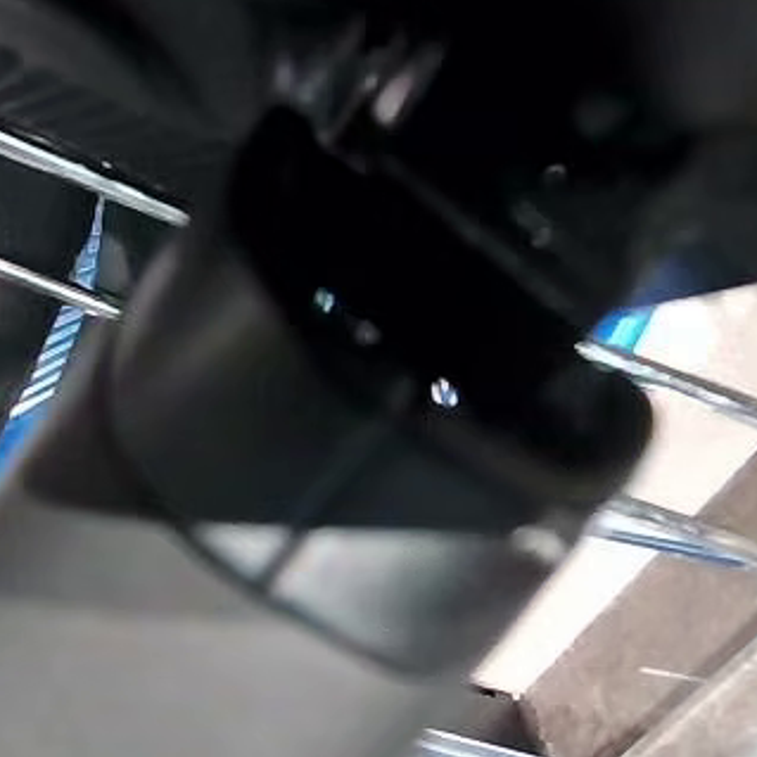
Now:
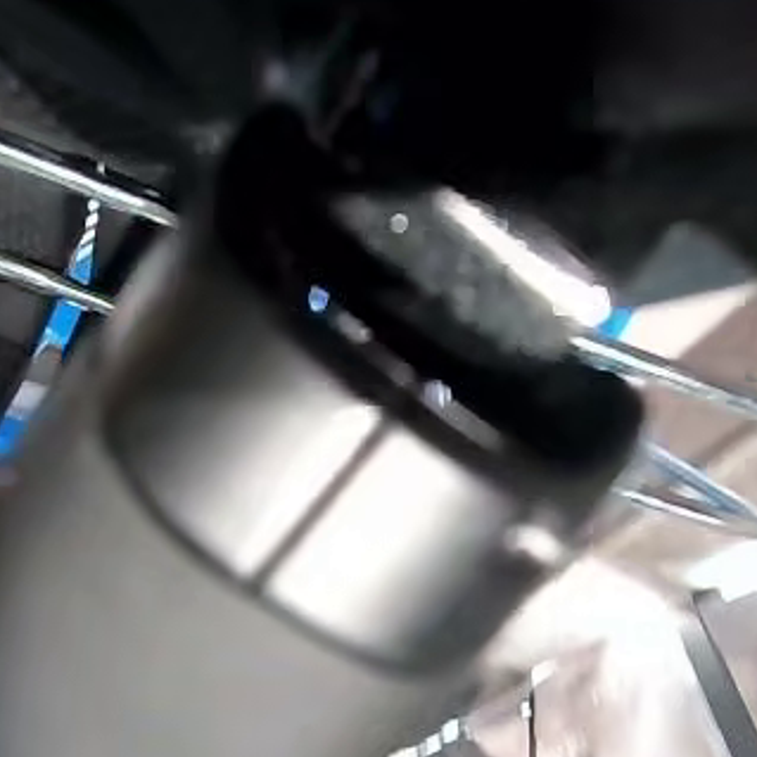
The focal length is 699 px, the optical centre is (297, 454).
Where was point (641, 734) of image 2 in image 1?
out of view
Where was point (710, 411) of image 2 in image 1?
[730, 591]
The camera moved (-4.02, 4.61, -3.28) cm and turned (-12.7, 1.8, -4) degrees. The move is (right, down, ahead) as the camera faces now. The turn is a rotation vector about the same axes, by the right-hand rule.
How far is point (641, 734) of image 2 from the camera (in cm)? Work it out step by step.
Same point in image 1: out of view, so can't triangulate
Depth by eye: about 79.7 cm
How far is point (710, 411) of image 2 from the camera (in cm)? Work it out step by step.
Same point in image 1: (730, 591)
Lens distortion: small
Without the rotation = (730, 591) rotated by (12.7, -1.8, 4) degrees = (686, 461)
Disparity in y = 461 - 411 = 50 px
Pixels from centre = 461 - 454 = 7 px
Depth = (focal length * move down - pixels from centre * move ahead) / disparity = (699 * 4.61 - 7 * (-3.28)) / 50 = (3222.39 - (-22.96)) / 50 = 3245.35 / 50 = 64.9 cm
